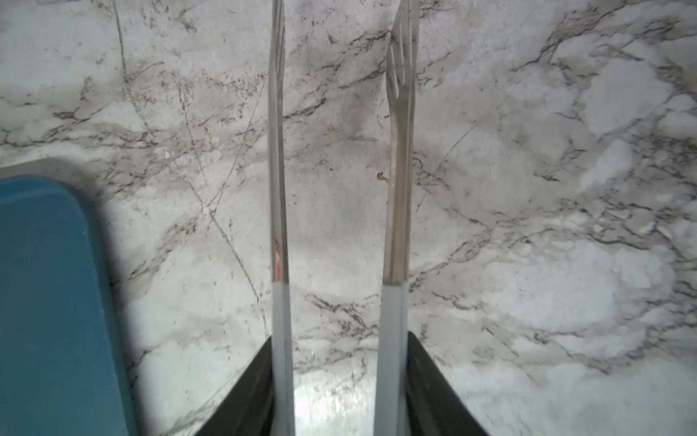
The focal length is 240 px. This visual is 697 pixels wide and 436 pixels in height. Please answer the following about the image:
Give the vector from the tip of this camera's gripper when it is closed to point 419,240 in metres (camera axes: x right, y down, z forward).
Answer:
(0.050, -0.034, 0.061)

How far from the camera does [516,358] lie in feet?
0.50

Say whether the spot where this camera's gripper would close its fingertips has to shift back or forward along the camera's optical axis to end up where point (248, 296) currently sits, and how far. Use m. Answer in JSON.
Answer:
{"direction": "forward", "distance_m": 0.061}

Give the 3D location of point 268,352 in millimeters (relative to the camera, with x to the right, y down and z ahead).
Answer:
(-24, 45, 83)

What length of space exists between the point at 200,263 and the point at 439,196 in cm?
15.9

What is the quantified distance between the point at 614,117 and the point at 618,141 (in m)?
0.01

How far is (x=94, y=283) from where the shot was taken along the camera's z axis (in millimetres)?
151

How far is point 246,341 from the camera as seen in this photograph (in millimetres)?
156

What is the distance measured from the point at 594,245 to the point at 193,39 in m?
0.29

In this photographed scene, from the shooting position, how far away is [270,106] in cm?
15.8

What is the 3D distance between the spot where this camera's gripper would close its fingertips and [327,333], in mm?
64

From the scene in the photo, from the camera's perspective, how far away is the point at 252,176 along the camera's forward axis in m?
0.16

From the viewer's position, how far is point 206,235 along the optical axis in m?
0.16

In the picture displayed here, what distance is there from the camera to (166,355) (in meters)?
0.16

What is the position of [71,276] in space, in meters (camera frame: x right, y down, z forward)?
(-0.168, 0.038, 0.153)

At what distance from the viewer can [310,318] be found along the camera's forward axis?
0.16 metres

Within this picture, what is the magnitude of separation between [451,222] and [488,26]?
4.78 inches

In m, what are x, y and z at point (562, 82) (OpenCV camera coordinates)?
(0.144, -0.078, 0.157)

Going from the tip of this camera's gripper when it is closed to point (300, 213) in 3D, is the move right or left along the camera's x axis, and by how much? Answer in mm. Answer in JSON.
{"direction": "left", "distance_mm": 26}

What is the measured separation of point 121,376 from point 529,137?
0.954 feet

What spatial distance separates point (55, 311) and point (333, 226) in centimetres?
18.0

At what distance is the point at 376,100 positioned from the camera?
15.8 cm
